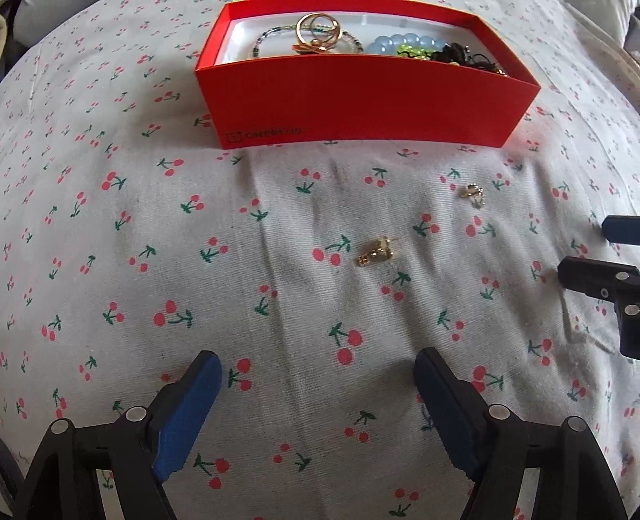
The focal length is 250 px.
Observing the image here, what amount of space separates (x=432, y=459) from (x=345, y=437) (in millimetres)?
41

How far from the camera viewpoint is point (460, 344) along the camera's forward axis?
0.396 feet

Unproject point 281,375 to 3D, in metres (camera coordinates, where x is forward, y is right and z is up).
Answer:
(0.117, -0.017, -0.046)

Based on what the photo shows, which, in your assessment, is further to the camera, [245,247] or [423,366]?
[245,247]

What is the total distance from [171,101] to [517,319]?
264 mm

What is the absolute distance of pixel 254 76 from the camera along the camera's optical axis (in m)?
0.115

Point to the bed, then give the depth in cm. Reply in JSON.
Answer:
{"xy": [120, 239], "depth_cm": 13.3}

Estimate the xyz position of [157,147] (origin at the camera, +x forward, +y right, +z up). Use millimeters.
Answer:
(153, -105, 77)

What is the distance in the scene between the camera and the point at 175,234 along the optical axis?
0.449 ft

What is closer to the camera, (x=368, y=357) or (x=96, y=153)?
(x=368, y=357)

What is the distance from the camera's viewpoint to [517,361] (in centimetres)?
11.6

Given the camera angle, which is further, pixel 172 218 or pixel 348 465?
pixel 172 218

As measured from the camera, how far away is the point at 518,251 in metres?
0.135

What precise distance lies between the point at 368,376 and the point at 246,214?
0.318 ft

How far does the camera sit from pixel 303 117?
143mm

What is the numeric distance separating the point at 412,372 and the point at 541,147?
0.628ft

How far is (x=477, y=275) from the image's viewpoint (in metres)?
0.133

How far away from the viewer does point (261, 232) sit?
13.9cm
